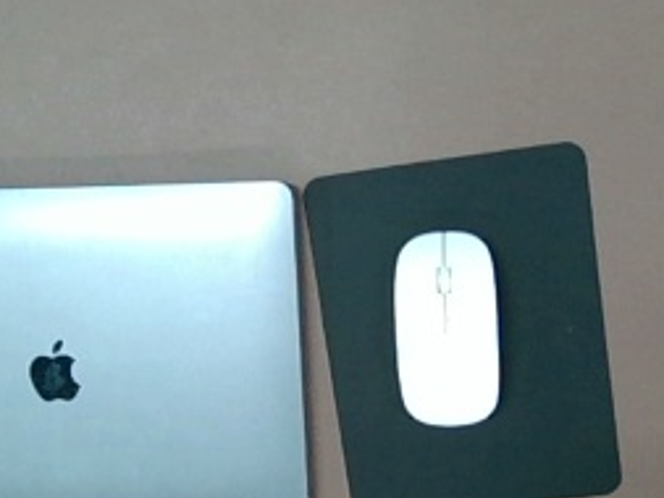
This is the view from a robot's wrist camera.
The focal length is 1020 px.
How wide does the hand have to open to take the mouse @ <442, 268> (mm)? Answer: About 58 mm.
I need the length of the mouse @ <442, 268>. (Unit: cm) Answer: About 11.2 cm.
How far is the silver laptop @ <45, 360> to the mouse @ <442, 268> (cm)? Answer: About 24.7 cm.
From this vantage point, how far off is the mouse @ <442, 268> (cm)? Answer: About 57.5 cm.
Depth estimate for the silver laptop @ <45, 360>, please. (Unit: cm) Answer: About 61.0 cm.
